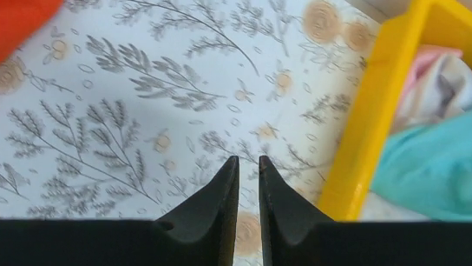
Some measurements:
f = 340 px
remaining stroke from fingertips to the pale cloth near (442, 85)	14.4 cm
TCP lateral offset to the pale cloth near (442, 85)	17.6 cm to the right
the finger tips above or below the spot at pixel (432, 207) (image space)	above
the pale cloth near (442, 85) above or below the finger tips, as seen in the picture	above
